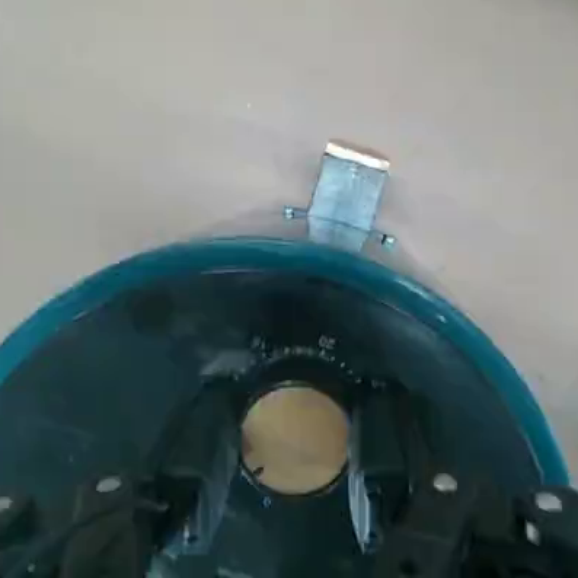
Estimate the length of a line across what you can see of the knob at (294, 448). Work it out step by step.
Actual span ≈ 3.0 cm
Edge pixels: (294, 386), (294, 494)
Span in the image = 494 - 386 = 108 px
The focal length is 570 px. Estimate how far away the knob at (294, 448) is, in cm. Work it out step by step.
Distance = focal length * actual span / span in the image = 570 * 3.0 / 108 = 15.8 cm
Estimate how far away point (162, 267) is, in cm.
17.2
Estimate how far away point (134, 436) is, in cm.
17.2
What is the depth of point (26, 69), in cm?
42.2
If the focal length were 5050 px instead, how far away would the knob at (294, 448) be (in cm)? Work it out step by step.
Distance = focal length * actual span / span in the image = 5050 * 3.0 / 108 = 140.3 cm
